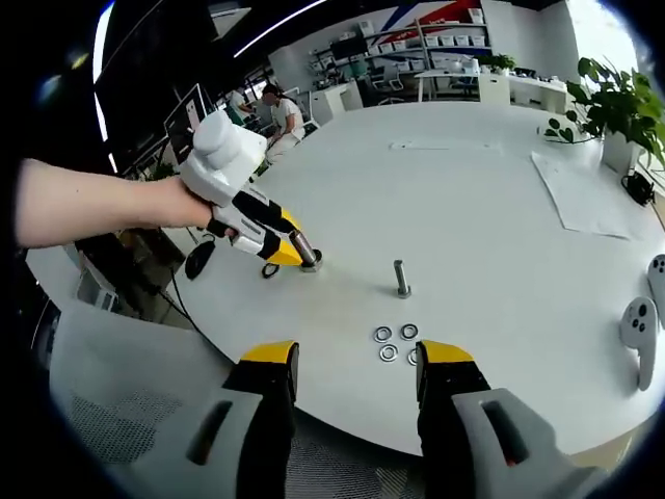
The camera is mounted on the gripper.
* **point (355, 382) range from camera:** 7.8 inches
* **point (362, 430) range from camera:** 6.2 inches
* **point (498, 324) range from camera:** 7.4 inches
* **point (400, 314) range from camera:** 9.4 inches
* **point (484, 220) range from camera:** 11.4 inches
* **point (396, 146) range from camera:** 21.5 inches
